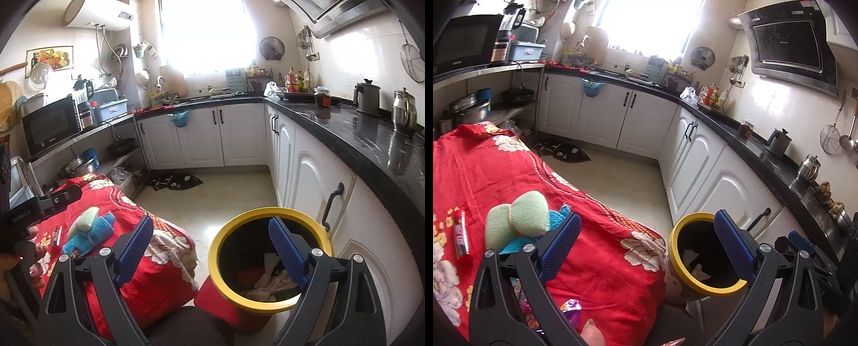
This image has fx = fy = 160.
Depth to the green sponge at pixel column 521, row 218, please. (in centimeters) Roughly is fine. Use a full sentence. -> Along the camera's viewing axis, the green sponge at pixel column 521, row 218 is 17 cm out.
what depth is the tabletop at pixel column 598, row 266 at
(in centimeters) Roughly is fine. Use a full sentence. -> The distance from the camera to the tabletop at pixel column 598, row 266 is 21 cm.
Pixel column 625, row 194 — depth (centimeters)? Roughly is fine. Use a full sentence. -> From where the picture was taken, pixel column 625, row 194 is about 123 cm away.
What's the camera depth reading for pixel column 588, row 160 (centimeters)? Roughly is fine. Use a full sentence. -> From the lens, pixel column 588, row 160 is about 143 cm away.
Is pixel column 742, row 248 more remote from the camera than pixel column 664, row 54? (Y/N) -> N.
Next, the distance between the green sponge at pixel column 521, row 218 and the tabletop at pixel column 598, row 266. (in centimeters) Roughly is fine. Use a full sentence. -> The distance separating the green sponge at pixel column 521, row 218 and the tabletop at pixel column 598, row 266 is roughly 13 cm.
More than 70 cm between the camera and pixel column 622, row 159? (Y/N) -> Y.
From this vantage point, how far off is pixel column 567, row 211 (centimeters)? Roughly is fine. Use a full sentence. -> The distance between the camera and pixel column 567, row 211 comes out to 24 cm.
